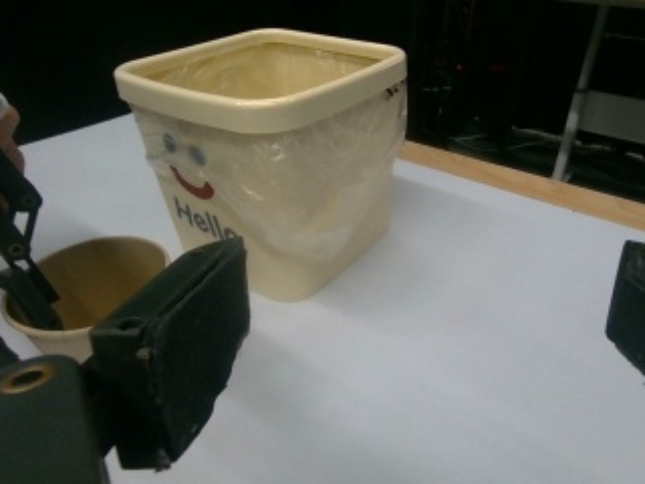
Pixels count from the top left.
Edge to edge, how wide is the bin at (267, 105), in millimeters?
181 millimeters
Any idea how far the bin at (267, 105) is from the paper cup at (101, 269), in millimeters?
131 millimeters
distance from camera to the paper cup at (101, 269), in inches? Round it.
10 inches
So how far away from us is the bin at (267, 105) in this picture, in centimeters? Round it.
23 centimeters
